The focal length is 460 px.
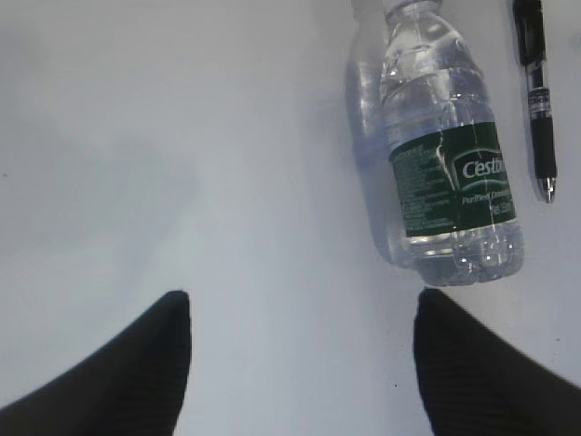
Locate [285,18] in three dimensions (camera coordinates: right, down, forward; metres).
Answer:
(-0.003, -0.130, 0.296)

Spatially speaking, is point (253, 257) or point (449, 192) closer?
point (449, 192)

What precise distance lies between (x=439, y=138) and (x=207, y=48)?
0.522ft

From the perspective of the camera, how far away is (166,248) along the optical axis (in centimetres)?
29.6

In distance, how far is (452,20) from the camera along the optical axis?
0.974ft

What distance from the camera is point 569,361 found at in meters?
0.297

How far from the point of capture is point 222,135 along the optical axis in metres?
0.296

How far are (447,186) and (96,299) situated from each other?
0.732ft

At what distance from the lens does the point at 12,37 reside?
295 millimetres

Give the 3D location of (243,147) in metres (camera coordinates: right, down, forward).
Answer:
(-0.031, -0.046, 0.296)

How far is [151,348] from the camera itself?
0.093 metres

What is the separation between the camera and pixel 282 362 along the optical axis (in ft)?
0.971

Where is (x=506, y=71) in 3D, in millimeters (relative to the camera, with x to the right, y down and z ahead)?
(140, -96, 297)

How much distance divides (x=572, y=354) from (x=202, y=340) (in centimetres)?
23.6

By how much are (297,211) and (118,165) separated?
11.9cm

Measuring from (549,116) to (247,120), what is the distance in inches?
7.55

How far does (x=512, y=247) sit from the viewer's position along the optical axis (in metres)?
0.243

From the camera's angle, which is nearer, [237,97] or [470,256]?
[470,256]

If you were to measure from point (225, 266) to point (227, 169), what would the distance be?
63 millimetres

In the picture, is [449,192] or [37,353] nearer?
[449,192]

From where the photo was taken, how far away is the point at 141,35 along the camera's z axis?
0.295m
